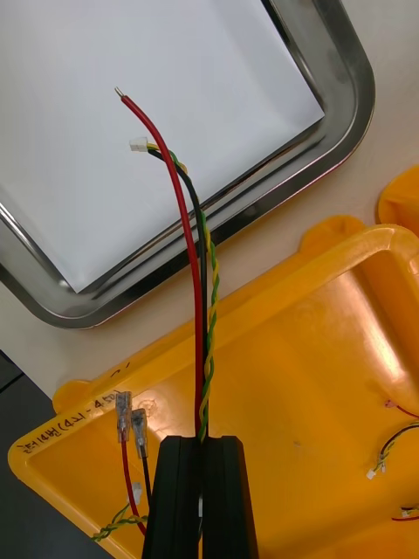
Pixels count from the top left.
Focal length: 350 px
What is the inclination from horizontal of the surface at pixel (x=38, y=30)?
1 deg
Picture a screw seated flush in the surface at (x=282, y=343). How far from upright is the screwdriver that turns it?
1 deg
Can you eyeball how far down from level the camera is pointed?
70 deg
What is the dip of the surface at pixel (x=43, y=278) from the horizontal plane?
72 deg
